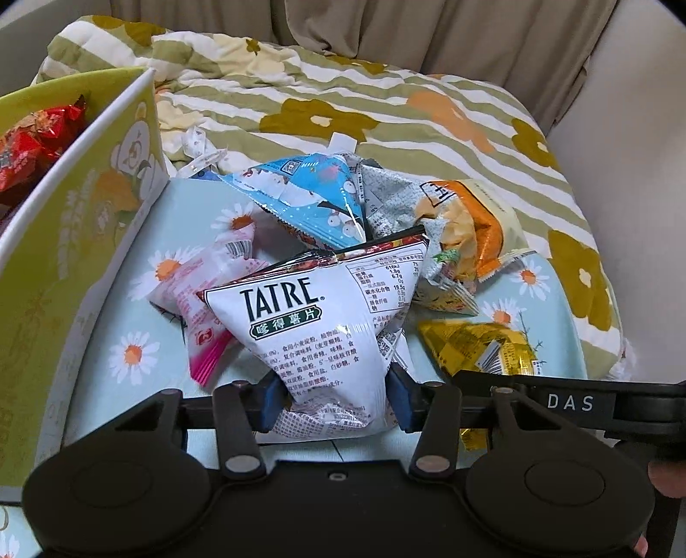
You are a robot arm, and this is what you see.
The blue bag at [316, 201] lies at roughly 0.211m from the camera.
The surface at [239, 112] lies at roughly 0.692m from the camera.
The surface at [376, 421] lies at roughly 0.132m from the camera.
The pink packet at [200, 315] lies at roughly 0.163m from the camera.
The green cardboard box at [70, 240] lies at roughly 0.135m from the camera.
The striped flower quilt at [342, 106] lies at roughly 0.772m from the camera.
